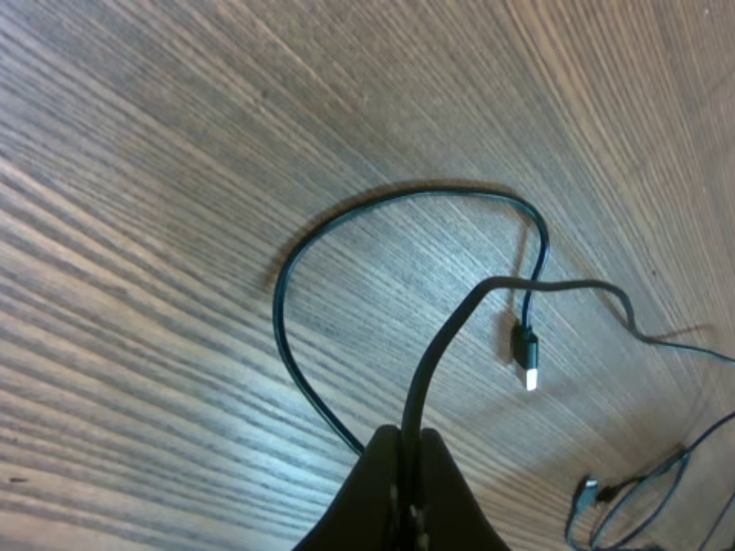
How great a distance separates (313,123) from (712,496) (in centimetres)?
61.2

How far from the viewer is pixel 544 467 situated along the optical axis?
30.8cm

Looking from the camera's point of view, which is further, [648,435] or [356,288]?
[648,435]

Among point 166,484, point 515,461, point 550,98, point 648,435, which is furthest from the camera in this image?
point 648,435

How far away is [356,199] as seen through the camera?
0.531 feet

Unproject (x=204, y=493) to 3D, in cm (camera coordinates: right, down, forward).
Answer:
(-6.4, 8.6, 20.1)

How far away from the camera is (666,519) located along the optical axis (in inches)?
18.92

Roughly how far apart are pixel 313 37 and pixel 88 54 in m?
0.053

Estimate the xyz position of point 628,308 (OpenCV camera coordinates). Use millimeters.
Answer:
(141, 18, 256)

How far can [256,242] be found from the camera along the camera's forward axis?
15.6cm

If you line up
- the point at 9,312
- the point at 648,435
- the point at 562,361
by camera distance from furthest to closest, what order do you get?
the point at 648,435
the point at 562,361
the point at 9,312

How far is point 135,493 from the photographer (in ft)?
0.616

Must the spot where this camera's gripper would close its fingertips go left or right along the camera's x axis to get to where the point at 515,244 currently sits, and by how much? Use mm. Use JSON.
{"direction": "right", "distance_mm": 53}

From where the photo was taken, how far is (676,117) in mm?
199

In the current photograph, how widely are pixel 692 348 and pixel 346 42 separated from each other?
0.305 metres

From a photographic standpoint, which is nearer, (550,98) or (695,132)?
(550,98)

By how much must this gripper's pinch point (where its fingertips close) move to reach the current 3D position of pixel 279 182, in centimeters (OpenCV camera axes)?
(-3.3, -6.1, 5.5)

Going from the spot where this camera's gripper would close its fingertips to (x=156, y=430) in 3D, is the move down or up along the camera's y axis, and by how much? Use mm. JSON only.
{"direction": "down", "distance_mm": 20}

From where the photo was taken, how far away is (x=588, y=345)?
259 mm

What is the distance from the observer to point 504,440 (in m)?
0.272

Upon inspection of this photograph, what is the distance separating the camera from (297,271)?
0.167 m

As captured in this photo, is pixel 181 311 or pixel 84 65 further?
pixel 181 311

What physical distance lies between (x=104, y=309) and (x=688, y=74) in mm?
229

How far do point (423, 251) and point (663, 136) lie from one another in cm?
12.0

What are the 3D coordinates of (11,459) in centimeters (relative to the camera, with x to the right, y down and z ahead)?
(-10.9, 5.7, 16.2)

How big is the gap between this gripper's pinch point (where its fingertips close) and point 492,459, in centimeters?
20.6

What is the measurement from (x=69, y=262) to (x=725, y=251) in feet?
1.033
